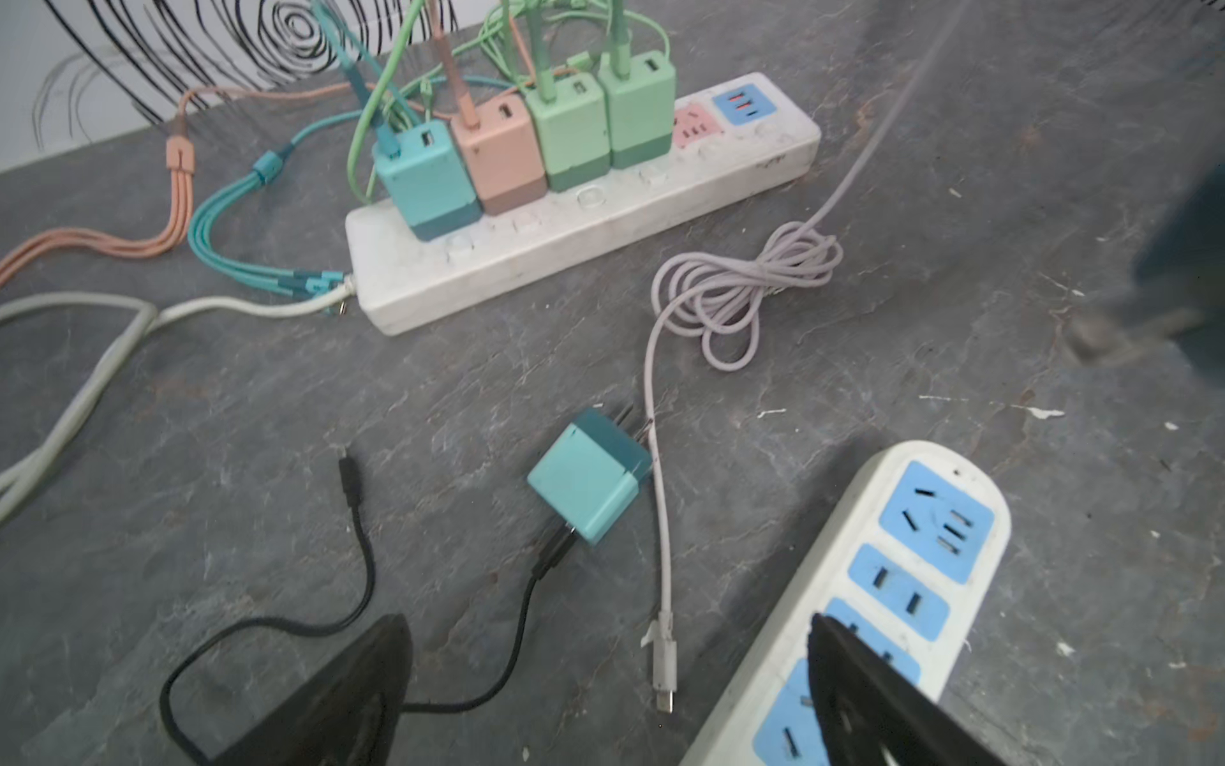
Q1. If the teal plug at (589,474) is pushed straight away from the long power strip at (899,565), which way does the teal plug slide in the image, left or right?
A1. left

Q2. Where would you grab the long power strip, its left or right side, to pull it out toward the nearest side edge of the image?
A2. right

